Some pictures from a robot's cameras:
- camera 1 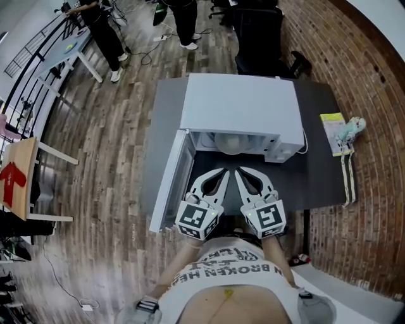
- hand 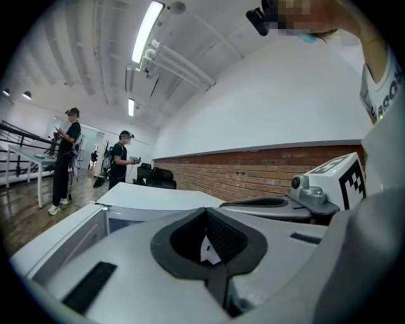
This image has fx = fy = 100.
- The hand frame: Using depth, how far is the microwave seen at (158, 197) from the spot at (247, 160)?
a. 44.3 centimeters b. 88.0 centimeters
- b
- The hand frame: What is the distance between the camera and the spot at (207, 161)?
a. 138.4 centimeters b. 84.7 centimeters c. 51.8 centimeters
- a
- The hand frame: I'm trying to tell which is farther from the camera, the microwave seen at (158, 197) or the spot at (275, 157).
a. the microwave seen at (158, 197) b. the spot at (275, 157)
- b
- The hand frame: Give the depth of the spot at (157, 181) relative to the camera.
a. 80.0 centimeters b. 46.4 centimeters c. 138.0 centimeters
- c
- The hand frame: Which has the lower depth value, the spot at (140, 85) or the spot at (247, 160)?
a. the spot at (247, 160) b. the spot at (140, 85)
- a
